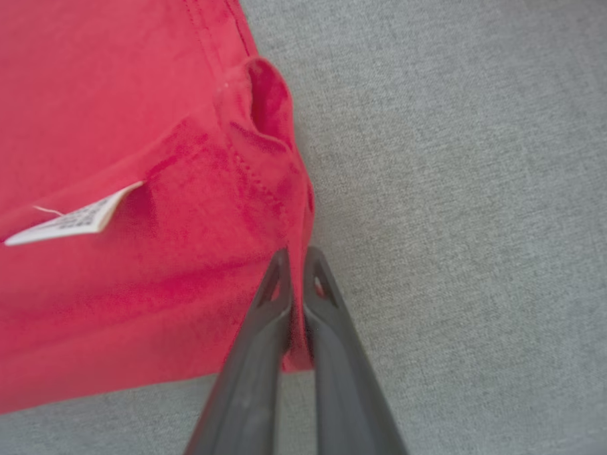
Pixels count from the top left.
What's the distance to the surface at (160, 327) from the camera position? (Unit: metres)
0.131 metres

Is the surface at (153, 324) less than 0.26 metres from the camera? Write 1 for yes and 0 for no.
1

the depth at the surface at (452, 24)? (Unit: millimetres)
140 millimetres

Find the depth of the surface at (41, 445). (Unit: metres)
0.123 metres

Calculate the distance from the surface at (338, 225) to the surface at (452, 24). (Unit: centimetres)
9.7 centimetres

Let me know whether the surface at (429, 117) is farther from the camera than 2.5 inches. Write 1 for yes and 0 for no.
1

